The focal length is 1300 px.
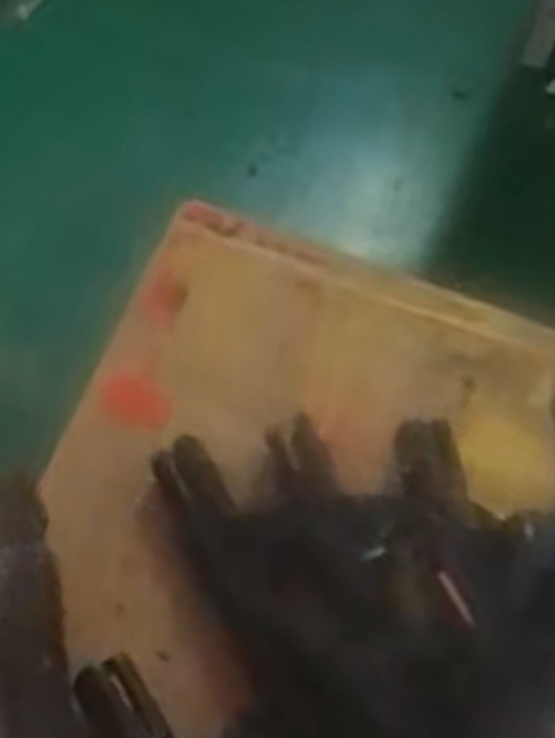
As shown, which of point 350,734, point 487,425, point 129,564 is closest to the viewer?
point 350,734

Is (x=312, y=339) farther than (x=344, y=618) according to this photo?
Yes

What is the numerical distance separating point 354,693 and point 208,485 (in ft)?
0.367

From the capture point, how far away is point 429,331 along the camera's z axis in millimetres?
651

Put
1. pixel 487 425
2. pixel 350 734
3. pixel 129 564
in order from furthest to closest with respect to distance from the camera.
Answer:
pixel 487 425, pixel 129 564, pixel 350 734

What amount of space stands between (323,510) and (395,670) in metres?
0.079

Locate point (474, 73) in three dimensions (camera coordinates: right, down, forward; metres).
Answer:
(0.269, -0.407, 1.832)

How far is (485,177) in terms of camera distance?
1754 mm

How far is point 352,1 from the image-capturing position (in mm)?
2052

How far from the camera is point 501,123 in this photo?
5.909ft

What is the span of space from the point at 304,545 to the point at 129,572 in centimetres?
7.6

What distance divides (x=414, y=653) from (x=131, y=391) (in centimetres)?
18.7

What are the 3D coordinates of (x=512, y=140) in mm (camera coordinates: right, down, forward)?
(313, -308, 1797)

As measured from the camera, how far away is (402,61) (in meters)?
1.882

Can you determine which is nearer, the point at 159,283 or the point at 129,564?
the point at 129,564

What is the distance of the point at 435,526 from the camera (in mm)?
558

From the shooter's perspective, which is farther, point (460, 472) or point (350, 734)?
point (460, 472)

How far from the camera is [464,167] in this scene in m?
1.778

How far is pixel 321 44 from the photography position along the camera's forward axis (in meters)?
1.974

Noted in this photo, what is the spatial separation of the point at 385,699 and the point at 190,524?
0.114 m

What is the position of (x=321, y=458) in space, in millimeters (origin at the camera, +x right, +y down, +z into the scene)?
(19, 40, 595)

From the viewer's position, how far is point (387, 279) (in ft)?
2.180

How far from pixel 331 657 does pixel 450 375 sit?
0.172m
